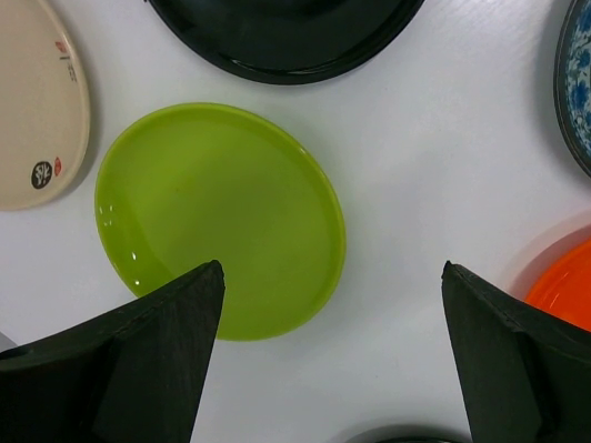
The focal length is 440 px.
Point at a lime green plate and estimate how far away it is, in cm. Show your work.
Pixel: (204, 181)
Endpoints: (105, 157), (338, 278)
Apparent span = √((338 − 105)² + (278 − 157)²) = 263 px
Physical span ≈ 14.9 cm
Distance from the camera = focal length × physical span / apparent span = 440 × 14.9 / 263 = 24.9 cm
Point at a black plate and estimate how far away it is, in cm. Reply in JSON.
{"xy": [281, 19], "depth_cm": 21.0}
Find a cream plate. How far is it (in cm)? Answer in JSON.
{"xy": [39, 87], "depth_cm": 24.4}
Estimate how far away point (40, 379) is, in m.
0.063
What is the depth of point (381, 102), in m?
0.228
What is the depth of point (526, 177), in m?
0.233
